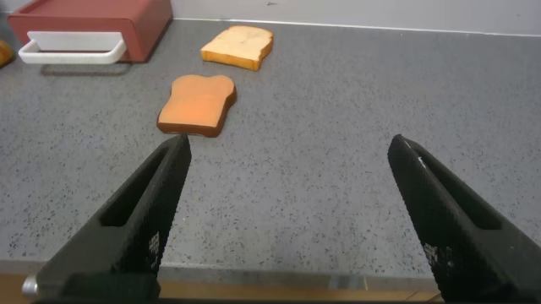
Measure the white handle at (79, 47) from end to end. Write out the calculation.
True span ≈ 16.3 cm
Endpoints: (22, 47), (126, 47)
Span in pixels = 126 − 22 = 104 px
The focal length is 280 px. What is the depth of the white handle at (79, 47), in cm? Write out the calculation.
Depth = focal length × true span ÷ span in pixels = 280 × 16.3 ÷ 104 = 43.9 cm
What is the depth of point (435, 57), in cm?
54.6
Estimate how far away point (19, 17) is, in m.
0.438
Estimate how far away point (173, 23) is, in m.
0.625
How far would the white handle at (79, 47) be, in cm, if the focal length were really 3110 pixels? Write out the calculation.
Depth = focal length × true span ÷ span in pixels = 3110 × 16.3 ÷ 104 = 487.4 cm
